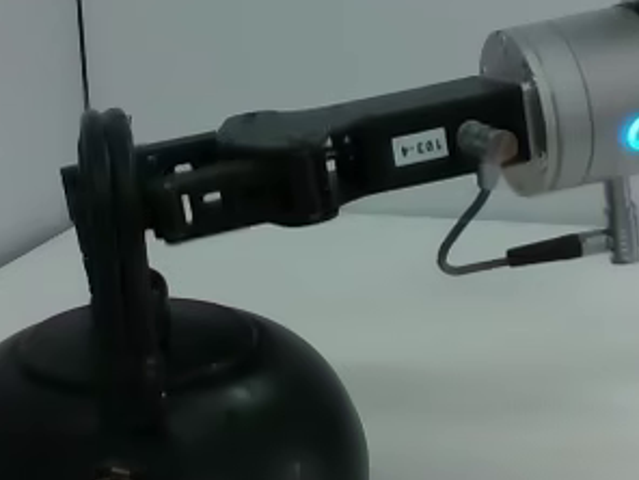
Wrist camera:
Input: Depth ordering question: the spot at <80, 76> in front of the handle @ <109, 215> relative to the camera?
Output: no
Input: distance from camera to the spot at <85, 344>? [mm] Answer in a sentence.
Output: The z-distance from the camera to the spot at <85, 344> is 387 millimeters.
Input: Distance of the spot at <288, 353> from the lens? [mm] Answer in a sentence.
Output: The range from the camera to the spot at <288, 353> is 394 millimeters.
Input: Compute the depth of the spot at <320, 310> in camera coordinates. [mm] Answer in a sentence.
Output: Seen from the camera, the spot at <320, 310> lies at a depth of 685 millimeters.
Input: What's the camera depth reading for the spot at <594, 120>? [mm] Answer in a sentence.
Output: Relative to the camera, the spot at <594, 120> sits at a depth of 418 millimeters.
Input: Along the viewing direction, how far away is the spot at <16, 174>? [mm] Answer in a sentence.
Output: The z-distance from the camera to the spot at <16, 174> is 818 millimeters.
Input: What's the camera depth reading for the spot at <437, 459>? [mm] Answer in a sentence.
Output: The spot at <437, 459> has a depth from the camera of 511 millimeters.
